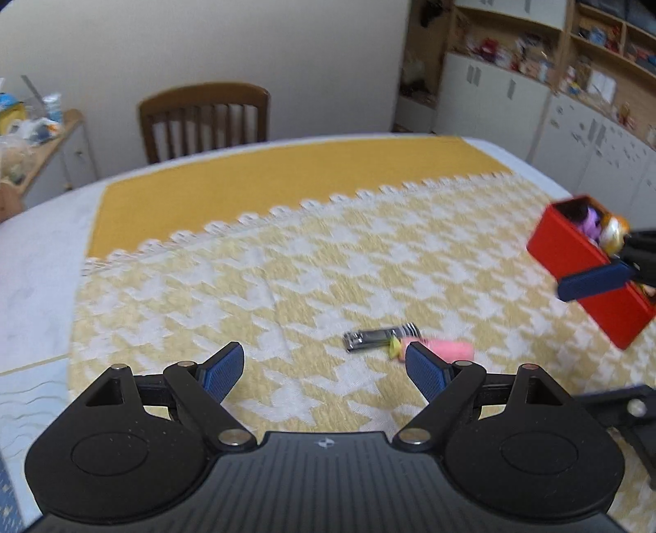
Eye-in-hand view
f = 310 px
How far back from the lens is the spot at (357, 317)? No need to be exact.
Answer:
I'd estimate 23 centimeters.
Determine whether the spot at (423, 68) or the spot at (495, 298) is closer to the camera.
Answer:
The spot at (495, 298) is in front.
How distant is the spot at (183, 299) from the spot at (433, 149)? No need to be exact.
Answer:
~48 centimeters
